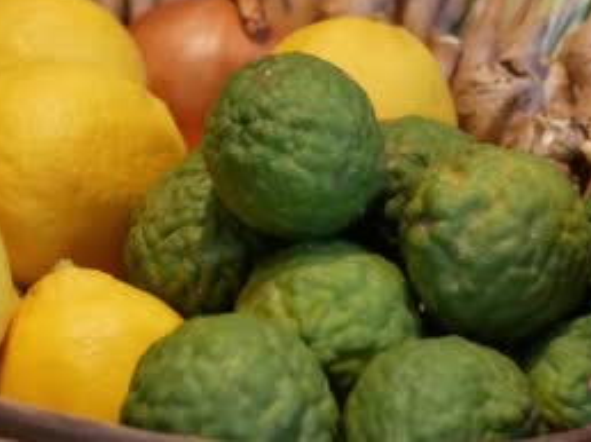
Width of the green bumpy kaffir lime near (495,243) please. In centimetres, please. No need to be exact. Say it as you would aloud.
Five centimetres.
Find the distance between the green bumpy kaffir lime near (495,243) and the camera. In centimetres, please. No need to be exact. Say it as you would aloud.
Sixty-six centimetres.
